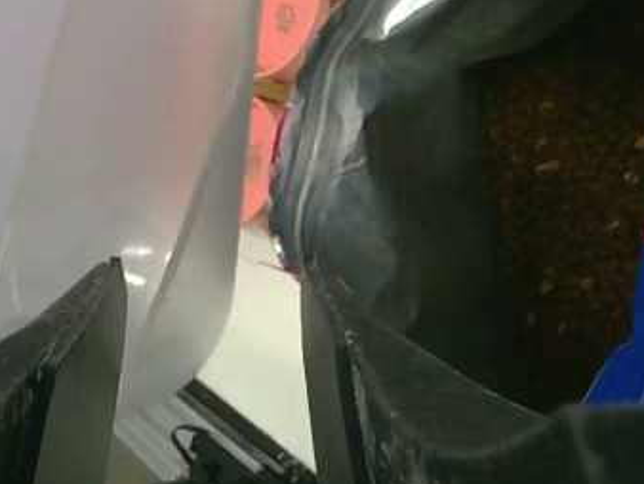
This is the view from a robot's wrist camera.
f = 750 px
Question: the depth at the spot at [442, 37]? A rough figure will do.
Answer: About 32 centimetres.

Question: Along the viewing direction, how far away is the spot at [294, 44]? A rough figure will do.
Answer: The spot at [294, 44] sits about 68 centimetres away.

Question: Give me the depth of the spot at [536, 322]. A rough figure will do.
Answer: I'd say 43 centimetres.

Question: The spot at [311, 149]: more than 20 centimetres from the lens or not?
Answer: yes

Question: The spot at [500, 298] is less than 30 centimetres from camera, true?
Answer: no

